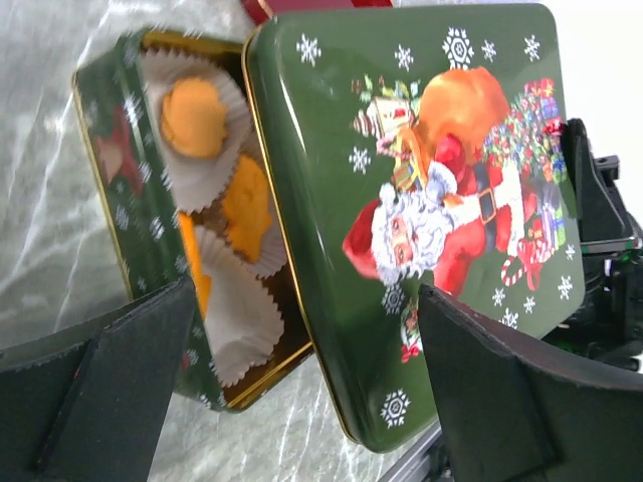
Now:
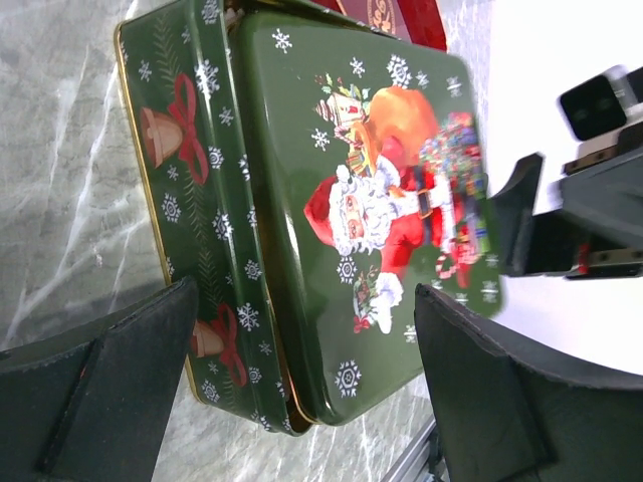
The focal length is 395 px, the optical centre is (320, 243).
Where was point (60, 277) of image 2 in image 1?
[17, 275]
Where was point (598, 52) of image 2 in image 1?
[588, 62]
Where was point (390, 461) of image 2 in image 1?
[379, 470]
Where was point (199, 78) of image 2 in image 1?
[126, 111]
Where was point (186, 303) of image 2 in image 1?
on the gripper
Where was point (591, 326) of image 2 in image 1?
hidden
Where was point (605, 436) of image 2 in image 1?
on the gripper
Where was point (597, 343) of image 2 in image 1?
hidden
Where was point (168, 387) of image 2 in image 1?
on the gripper
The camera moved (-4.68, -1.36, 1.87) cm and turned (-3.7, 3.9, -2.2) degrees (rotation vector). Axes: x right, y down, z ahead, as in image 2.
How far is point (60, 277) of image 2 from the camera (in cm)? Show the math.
Same point in image 1: (17, 275)
Lens distortion: small
Without the rotation = (17, 275) rotated by (3.7, -3.9, 2.2) degrees = (-28, 238)
Parallax in x = -28 - 60 = -88 px
Pixels from centre = -28 - 320 = -348 px
Depth = (focal length * move right - pixels from centre * move ahead) / parallax = (395 * (-4.68) - (-348) * 1.87) / (-88) = (-1848.6 - (-650.76)) / (-88) = -1197.84 / (-88) = 13.6 cm
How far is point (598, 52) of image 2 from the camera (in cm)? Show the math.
Same point in image 1: (588, 62)
Lens distortion: small
Without the rotation = (588, 62) rotated by (3.7, -3.9, 2.2) degrees = (565, 49)
Parallax in x = 565 - 598 = -33 px
Pixels from centre = 565 - 320 = 245 px
Depth = (focal length * move right - pixels from centre * move ahead) / parallax = (395 * (-4.68) - 245 * 1.87) / (-33) = (-1848.6 - 458.15) / (-33) = -2306.75 / (-33) = 69.9 cm
